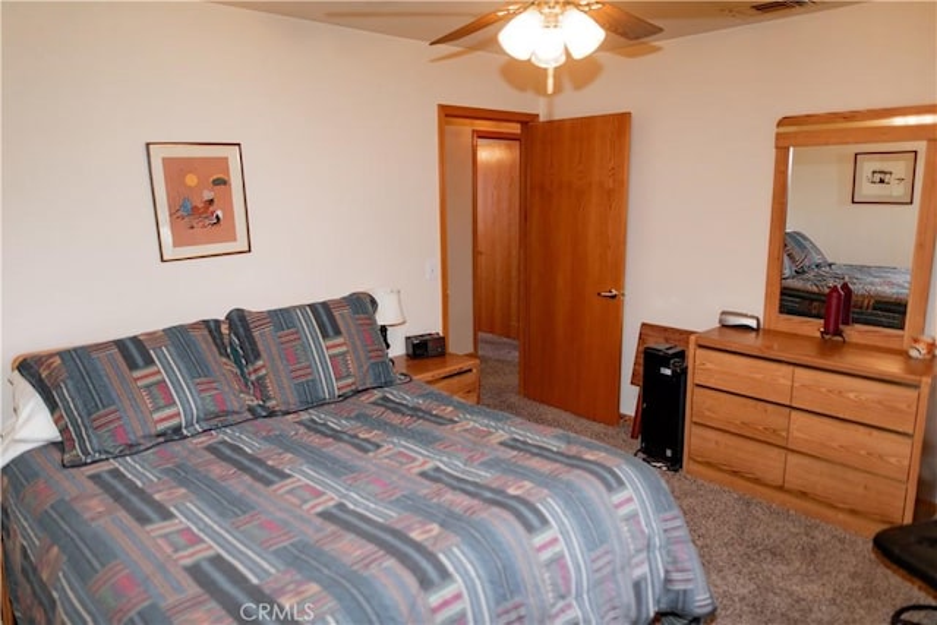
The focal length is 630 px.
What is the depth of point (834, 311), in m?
3.201
